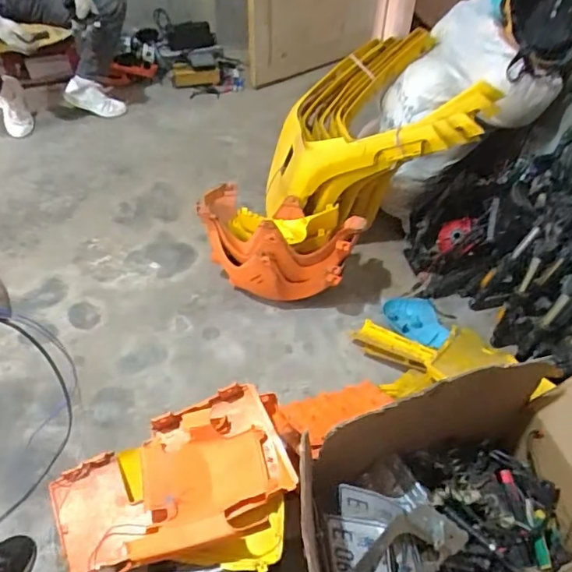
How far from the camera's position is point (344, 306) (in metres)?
1.585

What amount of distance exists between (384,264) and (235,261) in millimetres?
489

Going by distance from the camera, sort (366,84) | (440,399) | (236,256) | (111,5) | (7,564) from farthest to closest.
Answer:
(111,5), (366,84), (236,256), (7,564), (440,399)

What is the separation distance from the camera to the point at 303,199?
158.4cm

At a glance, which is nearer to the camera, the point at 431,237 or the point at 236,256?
the point at 236,256

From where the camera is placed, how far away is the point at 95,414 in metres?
1.337

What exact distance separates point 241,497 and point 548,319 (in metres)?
0.865

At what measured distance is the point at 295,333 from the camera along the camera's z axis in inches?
59.74

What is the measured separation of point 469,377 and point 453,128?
759 mm

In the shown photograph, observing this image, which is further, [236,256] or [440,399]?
[236,256]

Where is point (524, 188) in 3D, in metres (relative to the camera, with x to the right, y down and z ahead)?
(0.694, -0.282, 1.529)

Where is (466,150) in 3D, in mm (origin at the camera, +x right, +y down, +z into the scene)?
(554, -418, 1615)

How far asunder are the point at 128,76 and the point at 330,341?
154.7 cm

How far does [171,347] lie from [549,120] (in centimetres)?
127.4

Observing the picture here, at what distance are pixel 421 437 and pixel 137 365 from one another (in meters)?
0.800

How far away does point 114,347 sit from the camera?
4.809 feet

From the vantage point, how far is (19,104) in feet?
6.820

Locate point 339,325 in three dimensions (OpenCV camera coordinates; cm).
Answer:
(15.6, 11.5, 153.9)

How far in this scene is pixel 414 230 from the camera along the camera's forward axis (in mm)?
1707

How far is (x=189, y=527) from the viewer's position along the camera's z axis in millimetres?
891

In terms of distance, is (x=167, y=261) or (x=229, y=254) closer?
(x=229, y=254)

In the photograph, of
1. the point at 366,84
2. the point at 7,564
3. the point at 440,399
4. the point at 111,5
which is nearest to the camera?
the point at 440,399

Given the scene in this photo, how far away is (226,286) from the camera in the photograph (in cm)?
164.0
